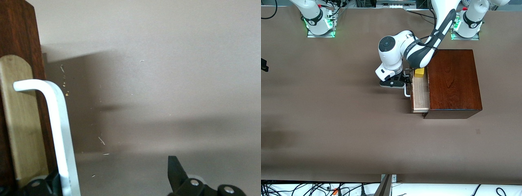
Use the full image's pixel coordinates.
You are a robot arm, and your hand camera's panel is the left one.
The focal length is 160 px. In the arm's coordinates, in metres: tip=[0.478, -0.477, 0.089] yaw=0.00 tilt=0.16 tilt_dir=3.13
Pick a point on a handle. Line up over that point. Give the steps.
Handle: pixel (61, 134)
Spot straight below the gripper: (135, 132)
Offset right in the picture ~ -0.033 m
Offset up in the picture ~ 0.041 m
Picture right, in the arm's axes = (cos(yaw), sin(yaw)) = (cos(0.00), sin(0.00)) = (1.000, 0.000)
Picture up, in the arm's axes = (-sin(yaw), cos(yaw)) = (0.000, 1.000)
Move = offset right * picture right + offset up * picture up = -0.033 * (1.000, 0.000) + 0.041 * (0.000, 1.000) = (-0.033, 0.041) m
Goal = tip + move = (0.478, -0.477) + (-0.033, 0.041) = (0.445, -0.436) m
Distance to move = sqrt((-0.033)**2 + 0.041**2) = 0.053 m
Lined up to begin with (within 0.02 m)? 0.053 >= 0.02, so no
